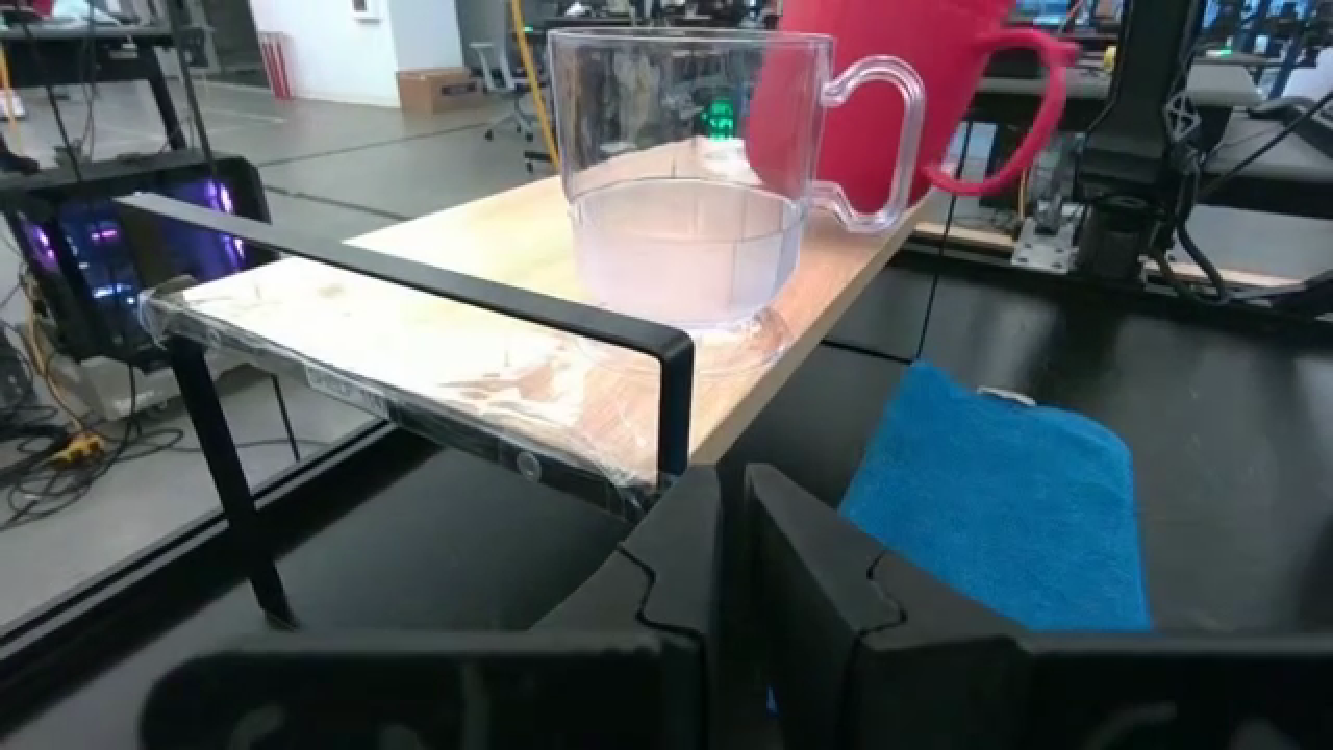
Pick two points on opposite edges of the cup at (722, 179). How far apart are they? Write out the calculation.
Real size ≈ 9.3 cm
Edge pixels: (563, 179), (907, 179)
Size in the image = 907 − 563 = 344 px
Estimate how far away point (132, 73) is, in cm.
216.3
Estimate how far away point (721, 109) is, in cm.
15.2
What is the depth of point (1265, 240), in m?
0.79
